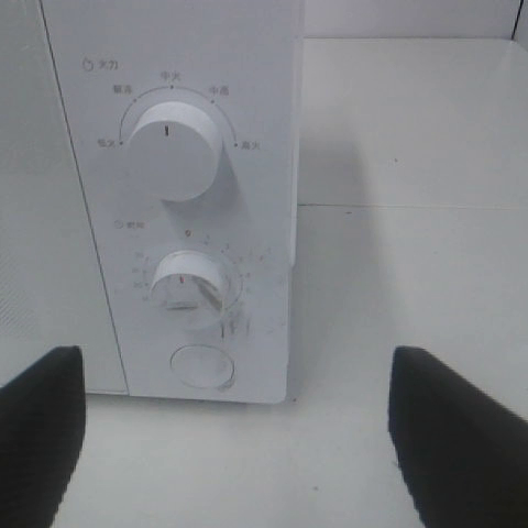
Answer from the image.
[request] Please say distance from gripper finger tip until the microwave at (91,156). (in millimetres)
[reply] 151 mm
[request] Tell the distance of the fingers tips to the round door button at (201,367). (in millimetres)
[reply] 196 mm
